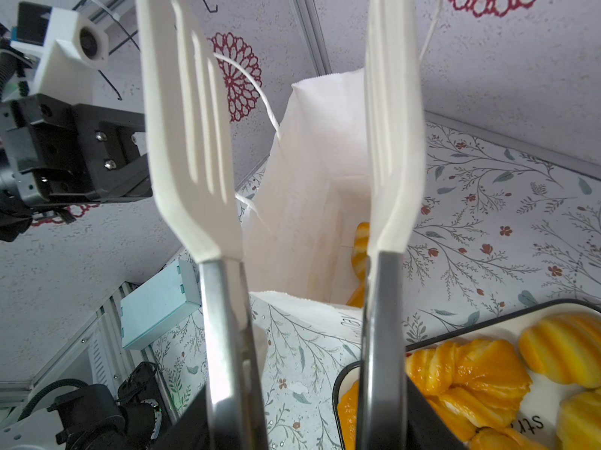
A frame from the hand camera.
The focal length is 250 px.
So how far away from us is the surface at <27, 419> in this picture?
approximately 32.4 cm
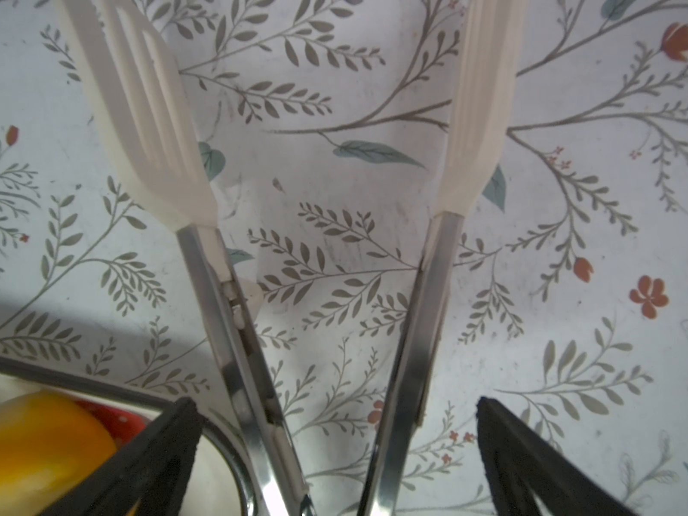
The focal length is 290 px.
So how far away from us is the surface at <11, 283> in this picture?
approximately 13.1 cm
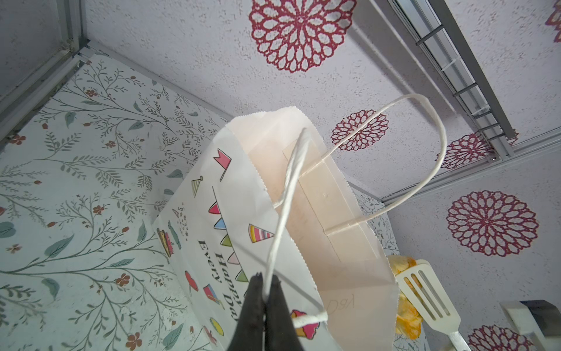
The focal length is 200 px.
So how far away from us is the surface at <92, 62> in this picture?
approximately 39.8 cm
